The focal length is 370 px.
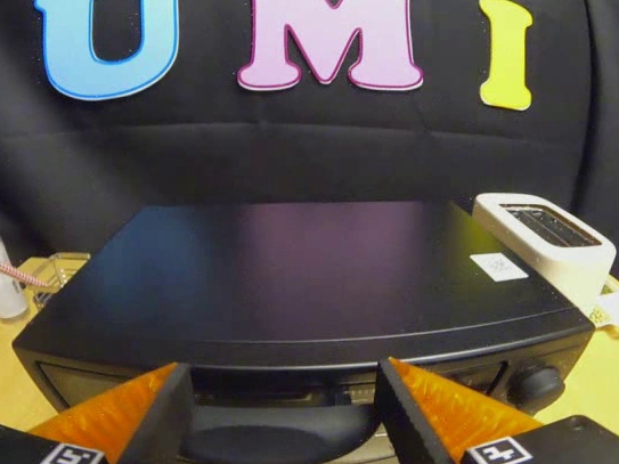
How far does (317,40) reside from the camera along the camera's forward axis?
0.607 meters

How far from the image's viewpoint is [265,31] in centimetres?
58.6

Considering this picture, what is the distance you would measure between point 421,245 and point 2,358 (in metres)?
0.524

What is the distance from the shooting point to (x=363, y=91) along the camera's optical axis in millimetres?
660

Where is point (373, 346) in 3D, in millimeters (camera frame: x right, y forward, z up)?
(30, 166, -61)

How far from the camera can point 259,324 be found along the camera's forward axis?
181 mm

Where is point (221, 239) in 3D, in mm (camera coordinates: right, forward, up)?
(-65, 272, -7)

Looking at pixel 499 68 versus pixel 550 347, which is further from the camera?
pixel 499 68

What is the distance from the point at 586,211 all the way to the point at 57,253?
1.315 metres

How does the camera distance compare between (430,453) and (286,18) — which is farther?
(286,18)

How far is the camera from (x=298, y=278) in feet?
0.730

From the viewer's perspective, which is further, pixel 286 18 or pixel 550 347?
pixel 286 18

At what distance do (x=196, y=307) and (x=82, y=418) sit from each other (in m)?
0.108

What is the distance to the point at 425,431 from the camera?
9.1cm

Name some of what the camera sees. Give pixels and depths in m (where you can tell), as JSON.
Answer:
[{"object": "white slot toaster", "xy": [547, 243], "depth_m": 0.335}, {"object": "clear glass", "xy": [57, 270]}, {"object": "black toaster oven", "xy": [302, 270], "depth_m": 0.232}, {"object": "round knob", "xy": [536, 385], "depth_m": 0.170}]

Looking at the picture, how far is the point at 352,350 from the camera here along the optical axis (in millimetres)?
163

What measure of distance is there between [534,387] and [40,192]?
84.9 centimetres

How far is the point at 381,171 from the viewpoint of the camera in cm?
73.1
